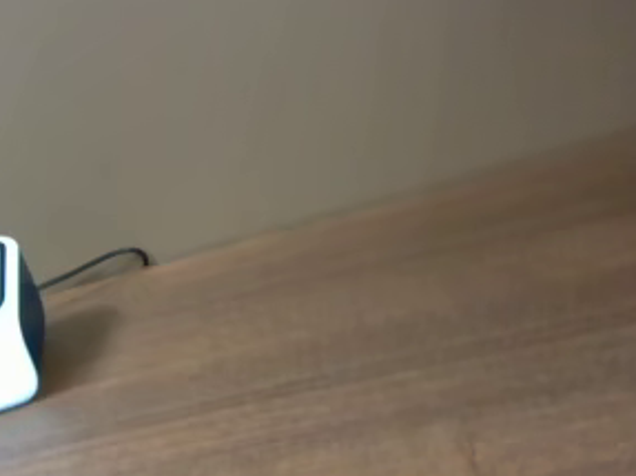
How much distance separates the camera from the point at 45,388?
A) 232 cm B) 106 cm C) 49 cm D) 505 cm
C)

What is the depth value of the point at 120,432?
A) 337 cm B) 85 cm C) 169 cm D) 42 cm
D)

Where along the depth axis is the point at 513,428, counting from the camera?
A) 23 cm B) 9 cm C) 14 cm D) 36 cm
D)

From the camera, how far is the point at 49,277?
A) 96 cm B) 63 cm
B)

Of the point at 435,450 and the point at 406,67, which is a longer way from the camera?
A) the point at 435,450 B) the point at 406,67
B)

